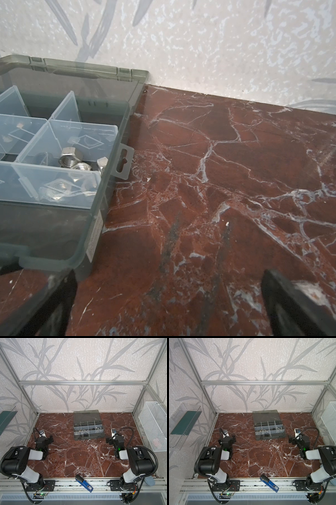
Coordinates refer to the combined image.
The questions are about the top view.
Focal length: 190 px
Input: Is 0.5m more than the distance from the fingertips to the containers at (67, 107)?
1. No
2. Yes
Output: 2.
